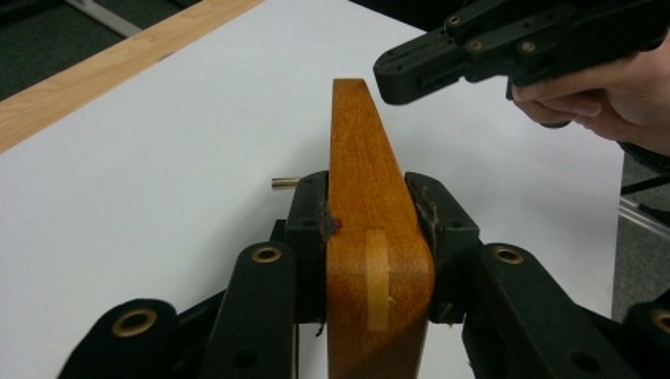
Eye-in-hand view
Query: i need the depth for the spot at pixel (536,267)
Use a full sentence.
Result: The estimated depth of the spot at pixel (536,267) from the camera is 69 mm.
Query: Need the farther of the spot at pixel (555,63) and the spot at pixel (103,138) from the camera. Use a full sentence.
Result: Between the spot at pixel (555,63) and the spot at pixel (103,138), the more distant from the lens is the spot at pixel (103,138).
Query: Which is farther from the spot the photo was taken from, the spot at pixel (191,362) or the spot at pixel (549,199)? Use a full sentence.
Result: Between the spot at pixel (191,362) and the spot at pixel (549,199), the object deeper in the scene is the spot at pixel (549,199).
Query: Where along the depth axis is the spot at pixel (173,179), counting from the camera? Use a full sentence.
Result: In camera coordinates, the spot at pixel (173,179) has a depth of 298 mm.
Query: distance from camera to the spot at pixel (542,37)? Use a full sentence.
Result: The spot at pixel (542,37) has a depth from the camera of 150 mm.
